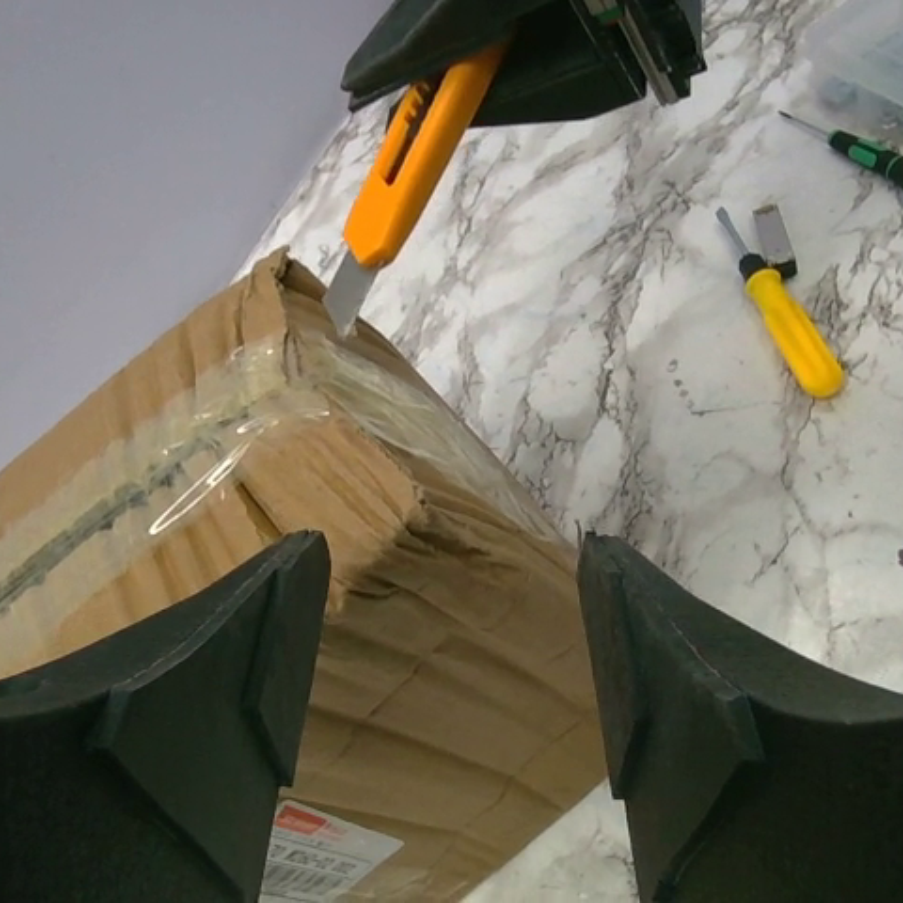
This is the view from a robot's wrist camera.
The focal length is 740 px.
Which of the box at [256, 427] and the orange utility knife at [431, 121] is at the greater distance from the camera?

the orange utility knife

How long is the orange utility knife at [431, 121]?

approximately 3.4in

